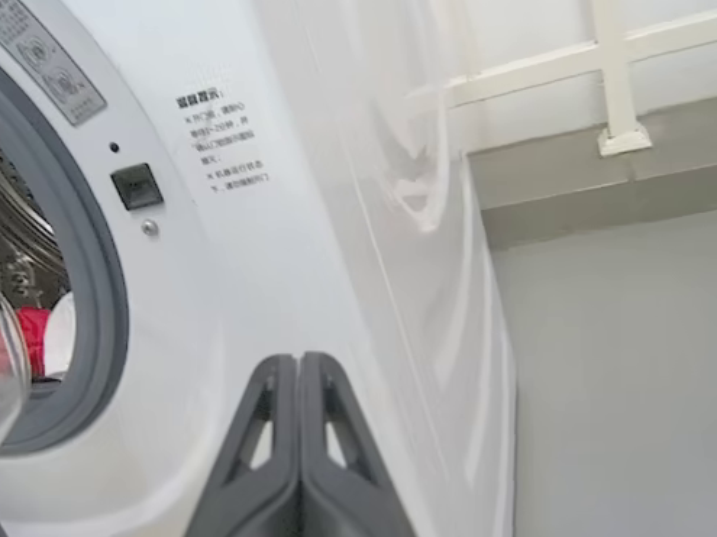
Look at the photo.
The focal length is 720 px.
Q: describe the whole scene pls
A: A white front-loading machine fills the left and middle of the view, with red and white items visible in its metal drum and Chinese text printed on the front. Its side is covered in something clear and shiny, like plastic film. To the right are a plain grey surface and a white railing, and a dark grey gripper reaches in from the bottom.
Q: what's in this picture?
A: A tilted close-up of a white front-loading washing machine with its round opening at the left, and a dark gripper at the bottom edge.
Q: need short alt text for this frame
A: Gripper in front of a white front-loading washing machine with red and white items in the drum.
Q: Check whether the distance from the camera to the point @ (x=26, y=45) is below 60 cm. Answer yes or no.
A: Yes
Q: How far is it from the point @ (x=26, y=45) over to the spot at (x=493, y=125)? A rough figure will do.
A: Roughly 103 cm in a straight line.
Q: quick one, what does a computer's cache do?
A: It keeps recently or often used data somewhere fast so it can be fetched again quickly.
